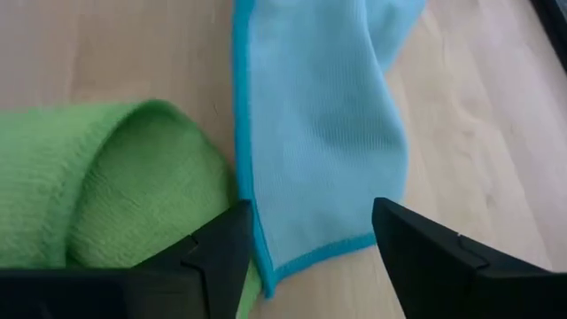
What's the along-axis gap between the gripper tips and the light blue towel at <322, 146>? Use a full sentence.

Depth-wise, along the approach, the light blue towel at <322, 146> lies in front of the fingers by 1.6 in.

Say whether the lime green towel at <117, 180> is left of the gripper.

Yes

